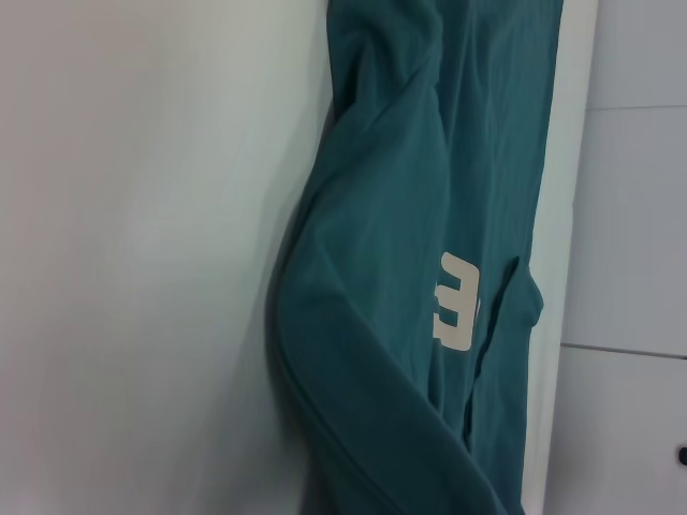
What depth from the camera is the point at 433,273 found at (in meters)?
0.309

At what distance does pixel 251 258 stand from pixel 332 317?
0.103 feet

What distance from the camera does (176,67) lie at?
0.536 ft

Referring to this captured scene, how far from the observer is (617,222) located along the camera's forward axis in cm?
97.5

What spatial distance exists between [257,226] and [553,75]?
0.565 meters

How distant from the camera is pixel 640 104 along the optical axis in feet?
3.340

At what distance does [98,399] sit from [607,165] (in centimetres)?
99.6

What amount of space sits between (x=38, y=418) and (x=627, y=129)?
1.043m

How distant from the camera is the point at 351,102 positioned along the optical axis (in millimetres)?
244

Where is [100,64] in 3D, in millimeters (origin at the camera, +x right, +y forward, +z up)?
(-51, 142, 42)

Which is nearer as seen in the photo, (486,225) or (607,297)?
(486,225)

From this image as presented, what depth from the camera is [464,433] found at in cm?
42.3

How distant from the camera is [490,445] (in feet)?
1.624

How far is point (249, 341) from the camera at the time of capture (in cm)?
19.9

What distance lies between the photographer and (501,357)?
1.711ft

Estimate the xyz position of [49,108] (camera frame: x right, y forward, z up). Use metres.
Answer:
(-0.057, 0.131, 0.030)

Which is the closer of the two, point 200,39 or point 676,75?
point 200,39

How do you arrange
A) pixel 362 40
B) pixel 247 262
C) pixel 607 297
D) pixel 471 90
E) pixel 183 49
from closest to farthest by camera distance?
pixel 183 49 < pixel 247 262 < pixel 362 40 < pixel 471 90 < pixel 607 297

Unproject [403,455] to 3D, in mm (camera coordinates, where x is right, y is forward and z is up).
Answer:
(22, 213, -63)

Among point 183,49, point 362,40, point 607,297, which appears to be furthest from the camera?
point 607,297

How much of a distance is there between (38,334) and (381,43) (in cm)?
16.2

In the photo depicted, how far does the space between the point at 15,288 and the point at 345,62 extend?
15.3 centimetres

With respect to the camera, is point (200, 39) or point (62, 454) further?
point (200, 39)
